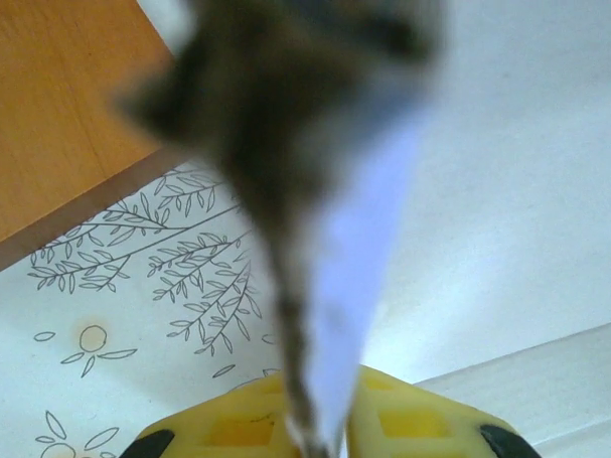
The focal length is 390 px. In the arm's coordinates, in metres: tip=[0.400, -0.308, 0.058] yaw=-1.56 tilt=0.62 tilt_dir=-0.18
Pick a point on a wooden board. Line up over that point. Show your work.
Wooden board: at (64, 52)
Where the gripper would land: (311, 362)
Gap right in the image ≈ -0.074 m
Gap up in the image ≈ 0.094 m
Image right, in the arm's axes = (cos(yaw), sin(yaw)) = (cos(-1.56), sin(-1.56)) = (0.011, -1.000)
Image up, in the arm's axes = (-sin(yaw), cos(yaw)) = (1.000, 0.011)
Move = gap right × image right + gap up × image up = -0.074 × (0.011, -1.000) + 0.094 × (1.000, 0.011) = (0.093, 0.075) m
New position = tip + move = (0.400, -0.308) + (0.093, 0.075) = (0.493, -0.233) m
Length of the move = √(0.093² + 0.075²) = 0.119 m
Lined up before the move (within 0.02 m)? 0.119 ≥ 0.02, so no
